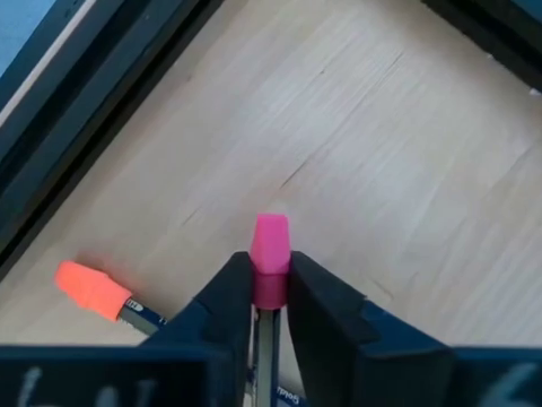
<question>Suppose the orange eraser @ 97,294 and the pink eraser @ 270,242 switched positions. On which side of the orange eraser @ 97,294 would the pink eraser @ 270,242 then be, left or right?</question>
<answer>left</answer>
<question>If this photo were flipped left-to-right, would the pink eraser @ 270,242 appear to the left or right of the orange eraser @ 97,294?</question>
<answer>left</answer>
